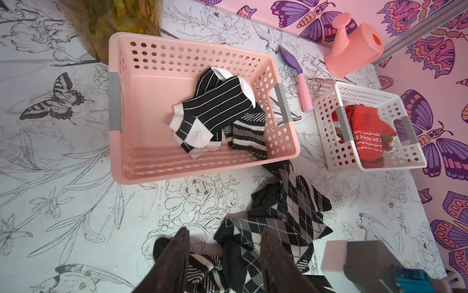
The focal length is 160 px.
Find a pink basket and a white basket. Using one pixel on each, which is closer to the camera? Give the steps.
Pink basket: at (156, 67), depth ~ 30.9 cm
White basket: at (351, 96), depth ~ 47.3 cm
Depths: 30.9 < 47.3
Closer: pink basket
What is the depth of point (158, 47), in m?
0.27
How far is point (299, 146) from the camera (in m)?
0.30
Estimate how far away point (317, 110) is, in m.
0.46
